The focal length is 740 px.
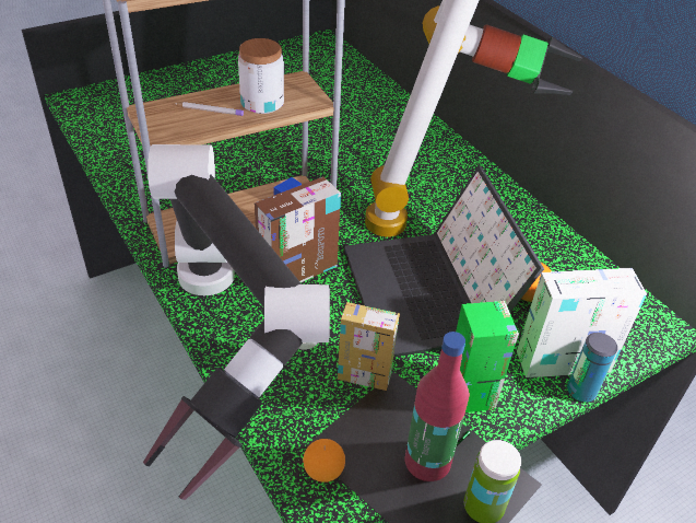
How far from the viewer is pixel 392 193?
153.6 cm

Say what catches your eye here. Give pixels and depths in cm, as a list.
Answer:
- box (577,316): 124.5 cm
- can (591,367): 124.9 cm
- laptop (447,268): 153.2 cm

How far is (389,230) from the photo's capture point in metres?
1.60

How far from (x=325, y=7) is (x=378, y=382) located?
1.38 metres

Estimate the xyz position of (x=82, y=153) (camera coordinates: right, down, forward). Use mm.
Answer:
(-638, -259, 1783)

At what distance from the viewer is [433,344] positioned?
138.2 cm

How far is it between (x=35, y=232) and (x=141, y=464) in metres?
1.05

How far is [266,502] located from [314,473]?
2.636 feet

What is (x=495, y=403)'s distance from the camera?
128.1cm

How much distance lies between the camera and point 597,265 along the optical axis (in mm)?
1578

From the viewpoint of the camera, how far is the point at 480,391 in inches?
49.16

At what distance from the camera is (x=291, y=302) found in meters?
1.05

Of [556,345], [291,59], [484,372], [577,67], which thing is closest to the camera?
[484,372]

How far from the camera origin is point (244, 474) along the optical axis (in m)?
1.94

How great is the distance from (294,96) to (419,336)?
530mm

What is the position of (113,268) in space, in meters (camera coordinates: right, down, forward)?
(-0.776, 0.023, 2.451)

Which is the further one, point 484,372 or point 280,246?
point 280,246

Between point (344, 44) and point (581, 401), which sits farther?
point (344, 44)
